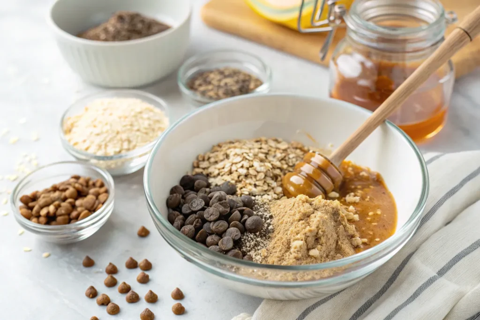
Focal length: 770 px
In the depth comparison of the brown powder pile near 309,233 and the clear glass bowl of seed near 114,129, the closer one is the brown powder pile.
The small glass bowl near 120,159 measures 3.8 inches across.
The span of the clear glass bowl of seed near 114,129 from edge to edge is 4.0 inches.
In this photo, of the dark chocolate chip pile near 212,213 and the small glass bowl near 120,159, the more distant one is the small glass bowl.
